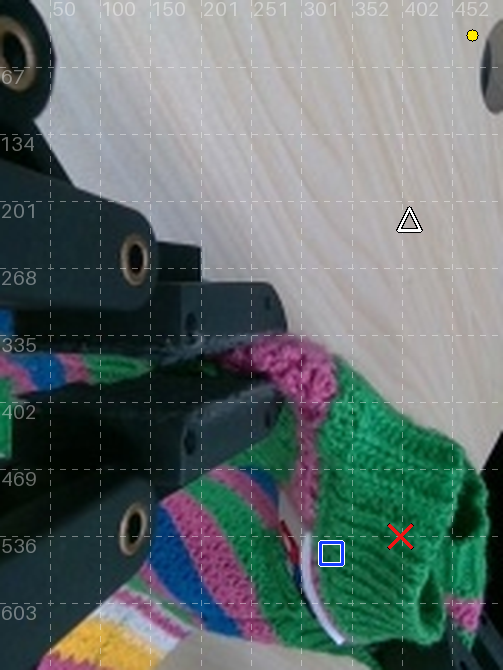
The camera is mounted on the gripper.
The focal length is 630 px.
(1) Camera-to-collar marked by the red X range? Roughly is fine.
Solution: 120 millimetres
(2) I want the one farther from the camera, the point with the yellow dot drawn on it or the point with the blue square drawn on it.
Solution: The point with the yellow dot drawn on it
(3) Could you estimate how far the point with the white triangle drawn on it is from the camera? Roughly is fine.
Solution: 304 millimetres
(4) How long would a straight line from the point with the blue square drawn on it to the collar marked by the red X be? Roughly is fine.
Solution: 21 millimetres
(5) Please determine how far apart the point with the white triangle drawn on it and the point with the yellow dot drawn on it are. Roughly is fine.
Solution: 102 millimetres
